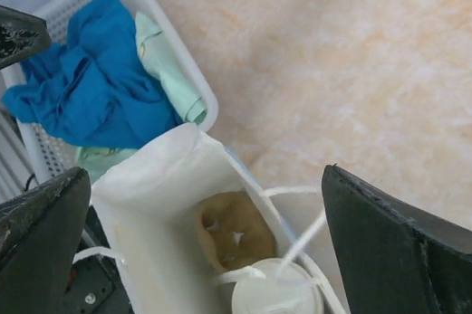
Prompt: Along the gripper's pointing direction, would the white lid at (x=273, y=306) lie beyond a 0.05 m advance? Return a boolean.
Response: False

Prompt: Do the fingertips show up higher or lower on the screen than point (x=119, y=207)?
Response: Higher.

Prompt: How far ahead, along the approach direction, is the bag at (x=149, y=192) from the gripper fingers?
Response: 0.105 m.

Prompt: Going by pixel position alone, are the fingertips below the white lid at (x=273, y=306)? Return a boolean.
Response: False.

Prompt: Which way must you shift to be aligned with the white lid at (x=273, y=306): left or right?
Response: Right.

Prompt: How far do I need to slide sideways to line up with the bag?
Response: Left: 0.058 m.

